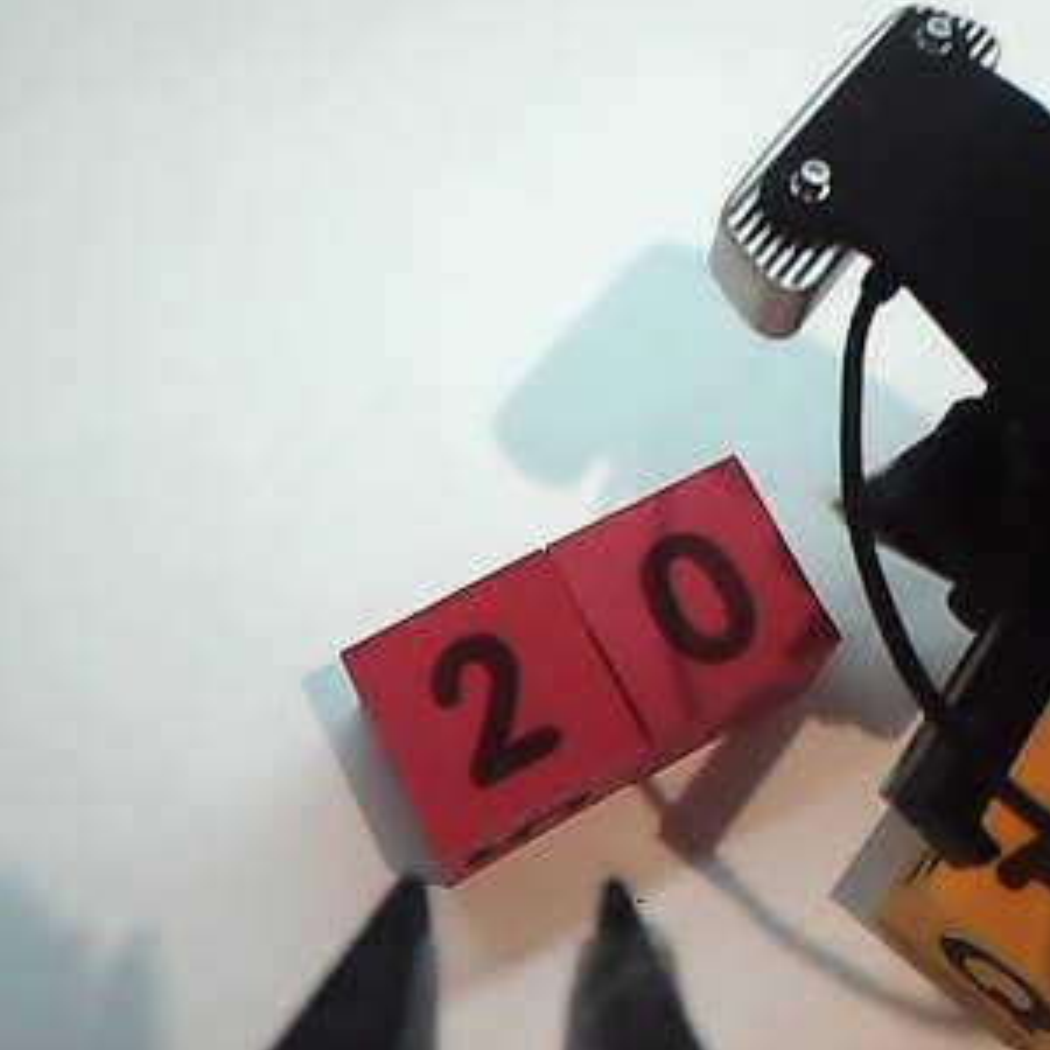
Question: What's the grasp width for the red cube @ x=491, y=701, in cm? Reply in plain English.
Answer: The red cube @ x=491, y=701: about 5.0 centimetres.

